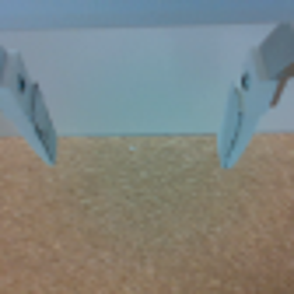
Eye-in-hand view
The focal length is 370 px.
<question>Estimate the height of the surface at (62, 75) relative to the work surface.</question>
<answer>8.7 centimeters.</answer>
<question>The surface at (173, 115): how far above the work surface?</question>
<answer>1.6 centimeters.</answer>
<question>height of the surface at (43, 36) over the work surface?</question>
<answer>14.0 centimeters.</answer>
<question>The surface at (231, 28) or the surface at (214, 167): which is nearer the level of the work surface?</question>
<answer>The surface at (214, 167).</answer>
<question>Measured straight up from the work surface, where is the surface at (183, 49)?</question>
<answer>10.9 centimeters.</answer>
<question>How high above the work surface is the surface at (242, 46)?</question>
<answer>10.8 centimeters.</answer>
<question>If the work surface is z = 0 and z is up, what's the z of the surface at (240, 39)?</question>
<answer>11.7 centimeters.</answer>
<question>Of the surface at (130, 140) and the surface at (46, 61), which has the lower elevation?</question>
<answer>The surface at (130, 140).</answer>
